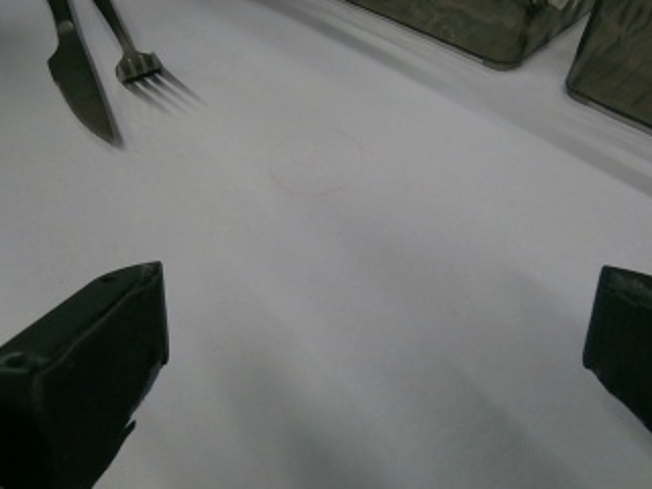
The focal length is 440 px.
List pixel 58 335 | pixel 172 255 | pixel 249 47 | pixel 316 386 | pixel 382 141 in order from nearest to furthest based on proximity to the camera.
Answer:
pixel 58 335, pixel 316 386, pixel 172 255, pixel 382 141, pixel 249 47

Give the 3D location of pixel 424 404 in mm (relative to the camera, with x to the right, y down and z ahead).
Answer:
(27, 44, 120)

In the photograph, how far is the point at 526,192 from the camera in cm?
16.1

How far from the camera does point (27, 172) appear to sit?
19.8cm

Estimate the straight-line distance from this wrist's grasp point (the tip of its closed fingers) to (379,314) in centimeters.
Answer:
3.0

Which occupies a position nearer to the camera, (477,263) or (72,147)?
(477,263)

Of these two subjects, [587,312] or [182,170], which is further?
[182,170]

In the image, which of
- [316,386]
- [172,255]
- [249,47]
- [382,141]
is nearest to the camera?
[316,386]

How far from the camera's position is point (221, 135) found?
19.9 cm

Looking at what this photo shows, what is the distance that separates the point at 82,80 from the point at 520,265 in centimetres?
23.4

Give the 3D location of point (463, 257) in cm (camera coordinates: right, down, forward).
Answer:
(4.6, 0.4, 14.7)

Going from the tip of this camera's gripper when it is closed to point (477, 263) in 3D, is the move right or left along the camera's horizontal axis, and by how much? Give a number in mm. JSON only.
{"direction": "right", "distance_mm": 40}

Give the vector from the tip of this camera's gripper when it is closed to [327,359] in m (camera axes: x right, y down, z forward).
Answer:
(-0.009, 0.027, 0.018)

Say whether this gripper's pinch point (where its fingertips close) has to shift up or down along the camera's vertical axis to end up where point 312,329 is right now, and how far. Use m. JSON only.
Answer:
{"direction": "down", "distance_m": 0.020}

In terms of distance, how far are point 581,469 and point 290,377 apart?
0.08m

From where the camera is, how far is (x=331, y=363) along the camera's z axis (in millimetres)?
130

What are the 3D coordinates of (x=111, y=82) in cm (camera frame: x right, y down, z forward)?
(-11.4, -8.6, 23.5)

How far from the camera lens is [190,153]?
0.19 metres

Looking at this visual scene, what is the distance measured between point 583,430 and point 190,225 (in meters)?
0.14

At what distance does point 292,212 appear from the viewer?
16.7 cm

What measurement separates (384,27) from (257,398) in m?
0.20

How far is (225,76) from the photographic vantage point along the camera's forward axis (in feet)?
0.74

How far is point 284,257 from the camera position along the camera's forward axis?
0.15 m

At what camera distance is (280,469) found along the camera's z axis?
0.11 meters

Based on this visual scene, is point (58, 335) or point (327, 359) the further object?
point (327, 359)

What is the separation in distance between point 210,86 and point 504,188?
0.15 meters
